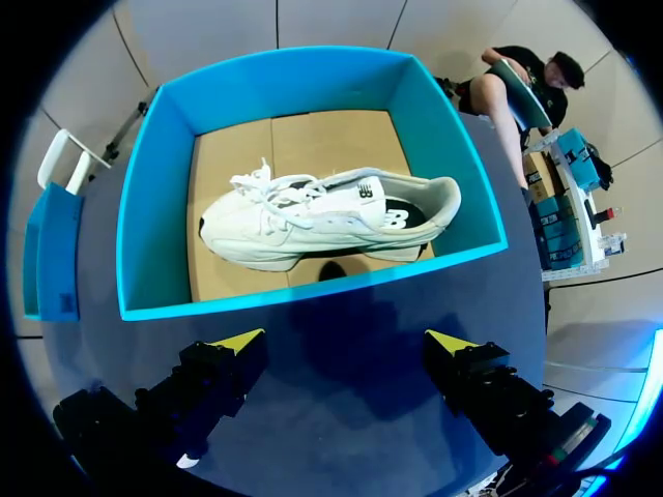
Q1. Of point [230, 359] and point [239, 111], which one is farther from the camera?
A1. point [239, 111]

Q2. Of the two, point [163, 246] and point [413, 349], which is closest to the camera?
A2. point [163, 246]

Q3. Has point [207, 350] got more than 0.15m of space between it and the camera? True or false?
A3. false

Q4. Let me check the distance from point [413, 349] to point [329, 319].
A4. 0.131m

Q5. I want to know how far point [239, 111] is from point [230, 359].
A5. 0.354m

Q6. From point [415, 373], how far is point [207, 350]?
A6. 0.297m

Q7. How far from the camera would you say point [415, 373] is?
A7. 0.279m

